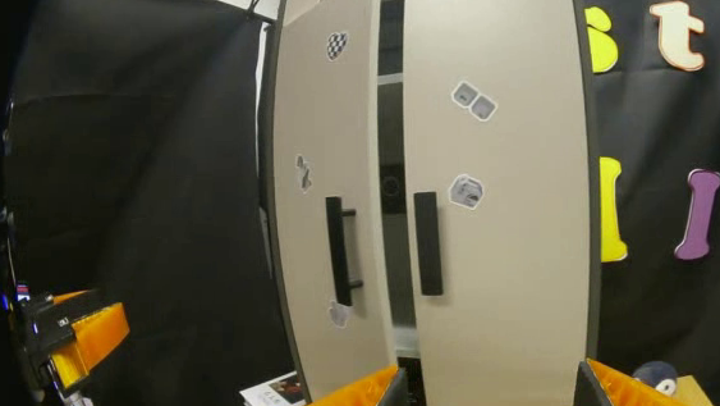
Input: I need to know: is the spot at <202, 192> over 70 cm from the camera?
Output: yep
Input: I'd like the distance from the camera to the spot at <201, 304>. (in centimetres)
Output: 110.0 cm
Input: Quick sanity check: the spot at <218, 324> more than 50 cm out from the camera?
Output: yep
Input: Looking at this photo, what's the depth of the spot at <467, 396> (centimetres)?
Output: 44.9 cm
Input: Depth to the spot at <569, 217>, please. (in centimetres)
Output: 40.3 cm
